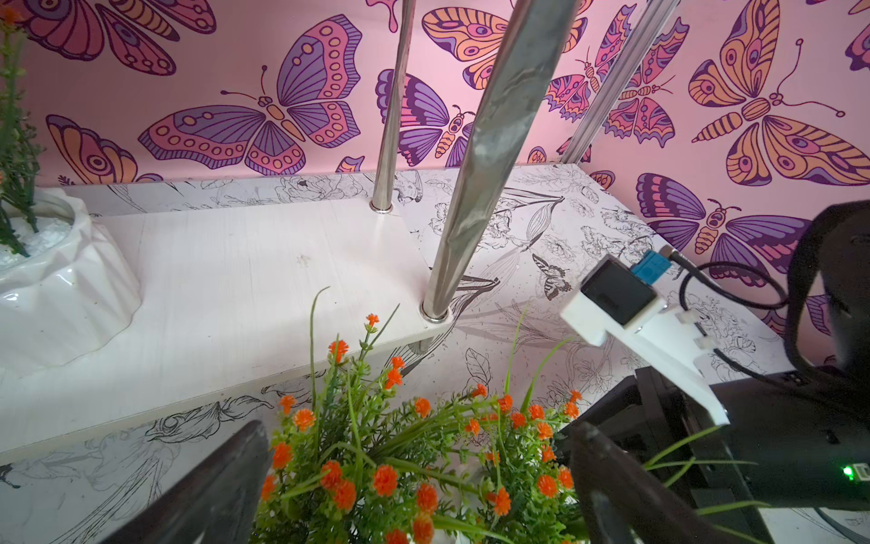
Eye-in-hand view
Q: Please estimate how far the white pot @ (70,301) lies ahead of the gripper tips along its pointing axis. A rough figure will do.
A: 10 cm
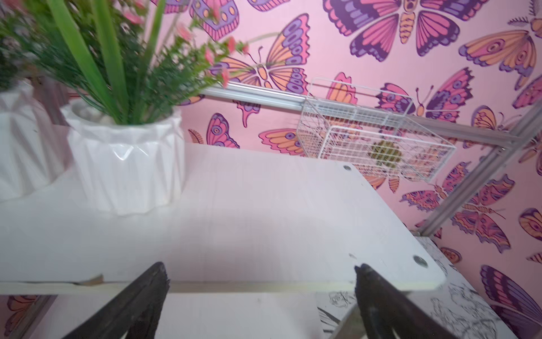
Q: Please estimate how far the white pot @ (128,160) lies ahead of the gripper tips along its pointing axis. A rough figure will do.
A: 8 cm
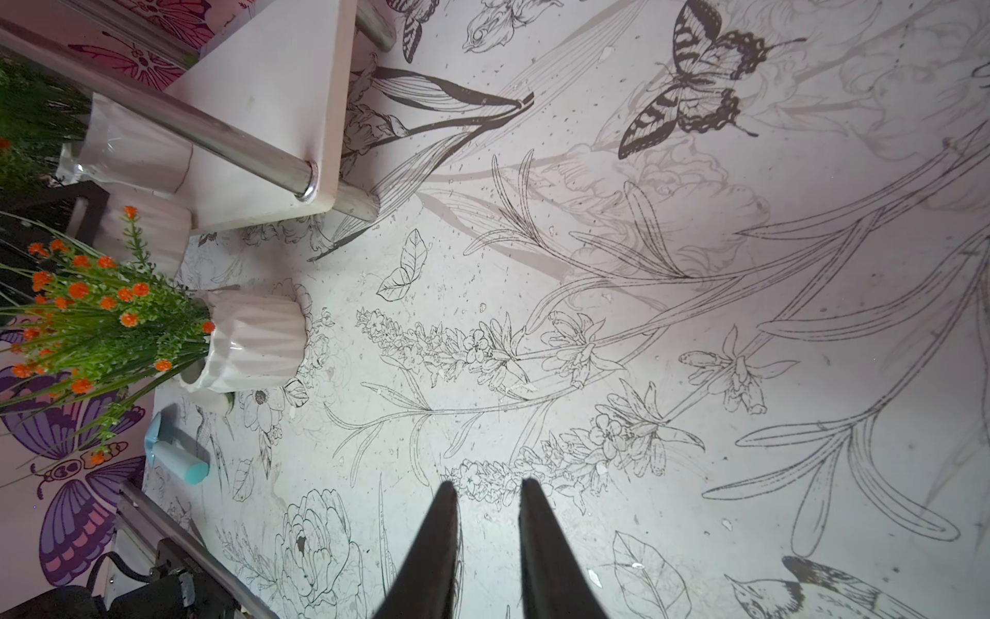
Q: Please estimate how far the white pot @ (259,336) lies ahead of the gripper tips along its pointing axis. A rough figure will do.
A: 21 cm
